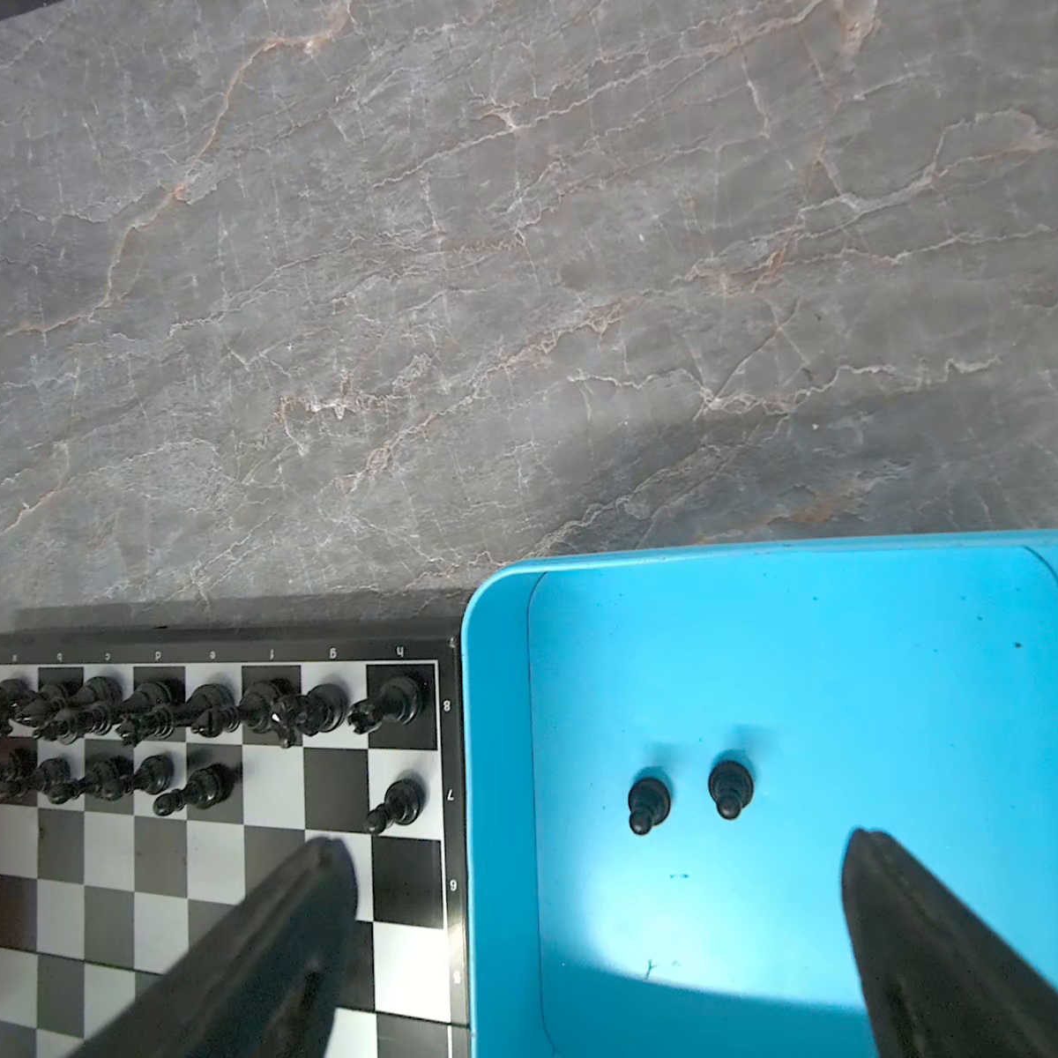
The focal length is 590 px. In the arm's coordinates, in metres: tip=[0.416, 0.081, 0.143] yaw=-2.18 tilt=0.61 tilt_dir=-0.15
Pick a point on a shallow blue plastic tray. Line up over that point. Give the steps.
Shallow blue plastic tray: pixel (935, 685)
Spot straight below the gripper: (693, 698)
Gap right in the picture ≈ 0.080 m
Gap up in the picture ≈ 0.008 m
Picture right, in the arm's axes = (cos(yaw), sin(yaw)) = (cos(-2.18), sin(-2.18)) = (-0.572, -0.820)
Picture up, in the arm's axes = (-sin(yaw), cos(yaw)) = (0.820, -0.572)
Move = gap right × picture right + gap up × picture up = 0.080 × (-0.572, -0.820) + 0.008 × (0.820, -0.572) = (-0.039, -0.070) m
Goal = tip + move = (0.416, 0.081) + (-0.039, -0.070) = (0.377, 0.011) m
Length of the move = √((-0.039)² + (-0.070)²) = 0.080 m
Lined up before the move (within 0.02 m)? 0.080 ≥ 0.02, so no
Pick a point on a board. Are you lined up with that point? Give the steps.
Board: pixel (112, 883)
Spot straight below the gripper: (693, 698)
Gap right in the picture ≈ -0.262 m
Gap up in the picture ≈ -0.089 m
Picture right, in the arm's axes = (cos(yaw), sin(yaw)) = (cos(-2.18), sin(-2.18)) = (-0.572, -0.820)
Picture up, in the arm's axes = (-sin(yaw), cos(yaw)) = (0.820, -0.572)
Move = gap right × picture right + gap up × picture up = -0.262 × (-0.572, -0.820) + (-0.089) × (0.820, -0.572) = (0.077, 0.266) m
Goal = tip + move = (0.416, 0.081) + (0.077, 0.266) = (0.493, 0.347) m
Length of the move = √(0.077² + 0.266²) = 0.277 m
Lined up (within 0.02 m)? 0.277 ≥ 0.02, so no
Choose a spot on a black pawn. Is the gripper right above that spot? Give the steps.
Black pawn: pixel (646, 799)
Spot straight below the gripper: (693, 698)
Gap right in the picture ≈ -0.016 m
Gap up in the picture ≈ -0.032 m
Picture right, in the arm's axes = (cos(yaw), sin(yaw)) = (cos(-2.18), sin(-2.18)) = (-0.572, -0.820)
Picture up, in the arm's axes = (-sin(yaw), cos(yaw)) = (0.820, -0.572)
Move = gap right × picture right + gap up × picture up = -0.016 × (-0.572, -0.820) + (-0.032) × (0.820, -0.572) = (-0.017, 0.031) m
Goal = tip + move = (0.416, 0.081) + (-0.017, 0.031) = (0.399, 0.112) m
Length of the move = √((-0.017)² + 0.031²) = 0.035 m
Lined up (within 0.02 m)? 0.035 ≥ 0.02, so no
